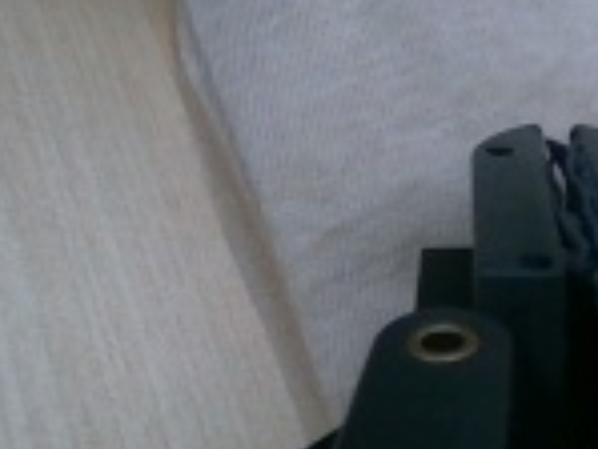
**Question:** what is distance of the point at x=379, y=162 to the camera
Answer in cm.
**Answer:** 10.2 cm

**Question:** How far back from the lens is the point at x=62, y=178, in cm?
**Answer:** 12.8 cm

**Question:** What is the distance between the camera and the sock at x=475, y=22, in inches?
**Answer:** 4.2 in

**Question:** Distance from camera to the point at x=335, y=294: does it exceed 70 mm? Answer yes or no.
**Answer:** yes

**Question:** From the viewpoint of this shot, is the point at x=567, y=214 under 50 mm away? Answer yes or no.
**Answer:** no

